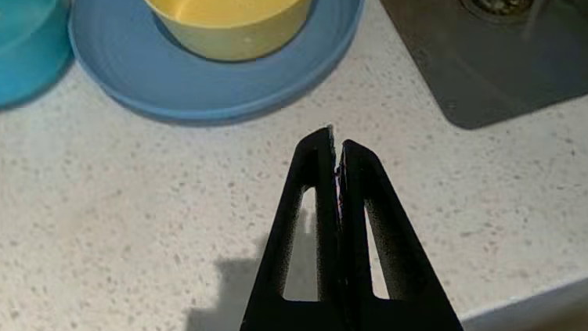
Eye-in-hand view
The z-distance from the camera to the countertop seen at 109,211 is 295 mm.
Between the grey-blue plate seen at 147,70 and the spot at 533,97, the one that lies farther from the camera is the spot at 533,97.
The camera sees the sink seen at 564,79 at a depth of 584 mm.
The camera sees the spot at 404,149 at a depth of 304 mm.
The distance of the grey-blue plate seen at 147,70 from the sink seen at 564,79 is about 479 mm.
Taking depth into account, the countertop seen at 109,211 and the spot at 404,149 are 179 mm apart.
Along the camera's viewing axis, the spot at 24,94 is 320 mm out.
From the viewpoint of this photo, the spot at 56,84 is 342 mm away.
